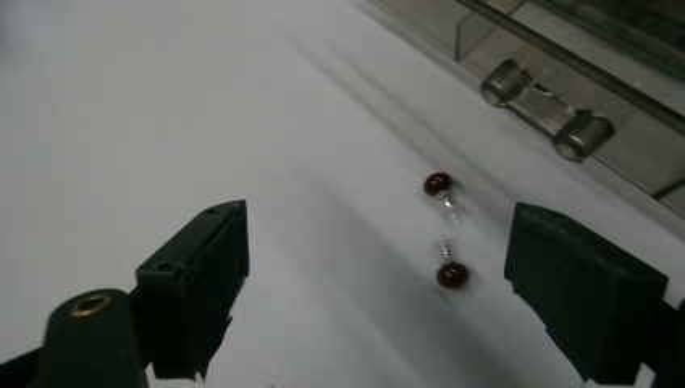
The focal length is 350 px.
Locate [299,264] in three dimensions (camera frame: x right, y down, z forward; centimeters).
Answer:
(-1.7, 2.9, 14.6)

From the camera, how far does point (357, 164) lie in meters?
0.15

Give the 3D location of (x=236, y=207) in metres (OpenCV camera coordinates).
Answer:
(-0.027, 0.004, 0.092)

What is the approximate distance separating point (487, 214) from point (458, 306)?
0.120ft

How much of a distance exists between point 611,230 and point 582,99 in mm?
60

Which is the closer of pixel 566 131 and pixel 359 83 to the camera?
pixel 566 131

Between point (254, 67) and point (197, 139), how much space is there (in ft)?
0.16

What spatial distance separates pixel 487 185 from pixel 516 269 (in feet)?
0.19

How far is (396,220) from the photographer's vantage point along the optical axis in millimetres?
142

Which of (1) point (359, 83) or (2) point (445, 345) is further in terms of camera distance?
(1) point (359, 83)

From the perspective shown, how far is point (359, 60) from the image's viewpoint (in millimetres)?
174

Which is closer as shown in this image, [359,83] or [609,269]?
[609,269]

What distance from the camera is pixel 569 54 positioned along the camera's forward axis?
0.08 m

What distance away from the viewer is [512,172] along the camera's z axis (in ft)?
0.45

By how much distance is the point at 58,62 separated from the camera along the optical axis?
0.761ft

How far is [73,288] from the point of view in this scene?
0.551 ft

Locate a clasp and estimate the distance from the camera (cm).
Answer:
(546, 110), 9.5 cm

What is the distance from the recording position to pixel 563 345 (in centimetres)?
7.2
